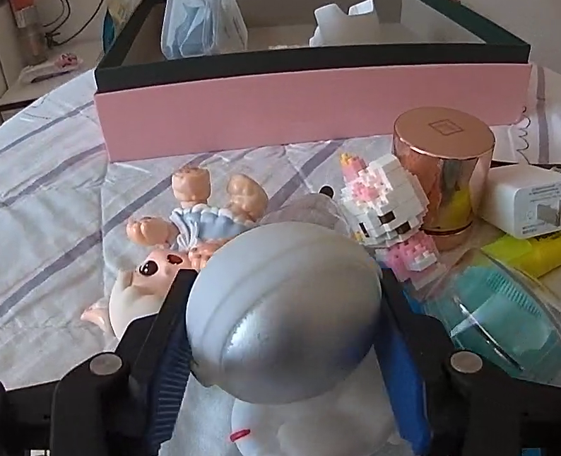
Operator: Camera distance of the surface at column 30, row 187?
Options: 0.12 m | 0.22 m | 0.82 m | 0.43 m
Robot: 0.22 m
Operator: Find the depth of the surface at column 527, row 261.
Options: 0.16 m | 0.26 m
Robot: 0.16 m
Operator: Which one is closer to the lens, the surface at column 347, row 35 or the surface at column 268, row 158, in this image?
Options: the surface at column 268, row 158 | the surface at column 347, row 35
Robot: the surface at column 268, row 158
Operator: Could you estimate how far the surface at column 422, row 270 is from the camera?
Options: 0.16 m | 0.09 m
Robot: 0.16 m
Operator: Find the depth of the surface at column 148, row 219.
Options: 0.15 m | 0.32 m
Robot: 0.15 m
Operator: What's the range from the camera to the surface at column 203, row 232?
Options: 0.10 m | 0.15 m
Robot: 0.15 m
